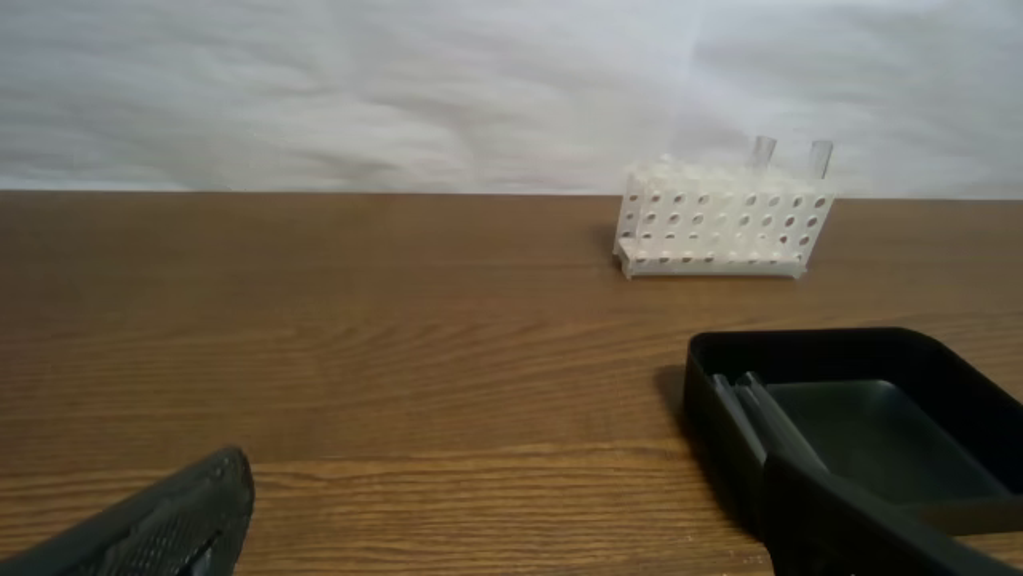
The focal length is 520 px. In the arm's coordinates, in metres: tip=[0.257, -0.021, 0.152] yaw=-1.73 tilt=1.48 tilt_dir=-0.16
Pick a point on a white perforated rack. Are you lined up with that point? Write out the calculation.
White perforated rack: pixel (715, 221)
Going straight down, the gripper lands: below the image
Gap right in the image ≈ 0.184 m
Gap up in the image ≈ 0.366 m
Image right, in the arm's axes = (cos(yaw), sin(yaw)) = (cos(-1.73), sin(-1.73)) = (-0.159, -0.987)
Image up, in the arm's axes = (-sin(yaw), cos(yaw)) = (0.987, -0.159)
Move = gap right · image right + gap up · image up = 0.184 · (-0.159, -0.987) + 0.366 · (0.987, -0.159) = (0.332, -0.240) m
New position = tip + move = (0.257, -0.021) + (0.332, -0.240) = (0.589, -0.261) m
Distance to move = √(0.332² + (-0.240)²) = 0.410 m
Lined up (within 0.02 m)? 0.410 ≥ 0.02, so no
